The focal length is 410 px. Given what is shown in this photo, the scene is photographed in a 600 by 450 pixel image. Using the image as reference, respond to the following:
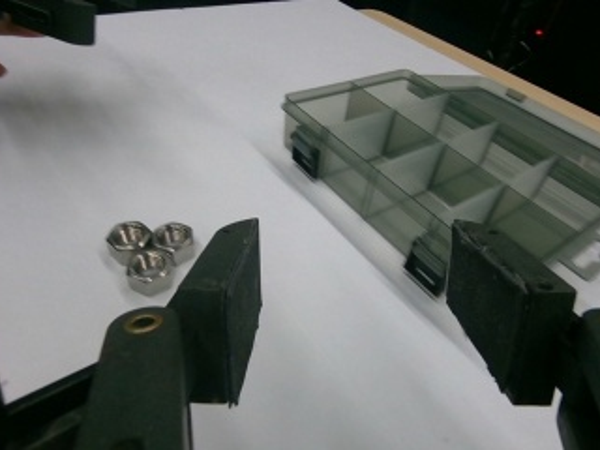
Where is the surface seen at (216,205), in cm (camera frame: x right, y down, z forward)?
(-5.3, -1.3, 26.4)

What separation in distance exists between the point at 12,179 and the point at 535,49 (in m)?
2.21

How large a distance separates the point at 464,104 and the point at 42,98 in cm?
33.8

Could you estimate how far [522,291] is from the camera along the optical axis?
0.230ft

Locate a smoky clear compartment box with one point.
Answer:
[458, 160]

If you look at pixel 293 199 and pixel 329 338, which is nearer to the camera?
pixel 329 338

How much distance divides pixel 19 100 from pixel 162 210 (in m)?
0.18

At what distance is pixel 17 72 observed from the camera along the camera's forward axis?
0.36m

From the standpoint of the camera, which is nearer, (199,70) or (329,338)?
(329,338)

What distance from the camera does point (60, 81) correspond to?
1.171ft

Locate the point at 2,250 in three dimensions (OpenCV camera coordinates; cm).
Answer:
(-15.8, 1.4, 22.3)

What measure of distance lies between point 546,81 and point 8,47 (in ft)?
6.93

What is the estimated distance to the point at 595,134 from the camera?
0.36 metres

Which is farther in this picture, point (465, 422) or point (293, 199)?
point (293, 199)

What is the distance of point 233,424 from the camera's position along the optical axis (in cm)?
16.9

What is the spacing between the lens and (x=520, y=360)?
7.2 centimetres

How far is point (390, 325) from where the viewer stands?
0.690 feet

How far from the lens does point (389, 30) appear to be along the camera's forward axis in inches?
21.49
